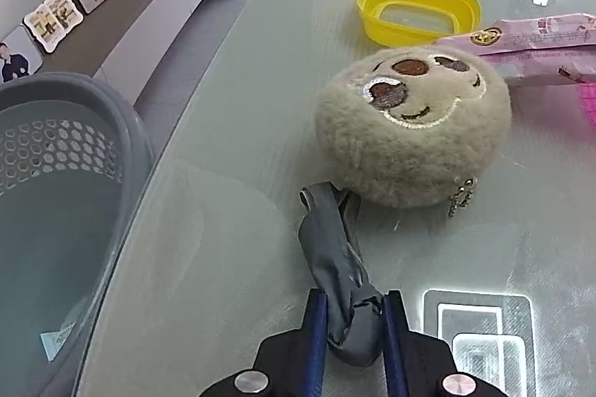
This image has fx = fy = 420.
Printing this photo line by line beginning at the top, would the grey crumpled wrapper start printing later than the plush toy?
yes
Printing this photo line by line beginning at the top, would the grey crumpled wrapper start printing later than the plush toy?
yes
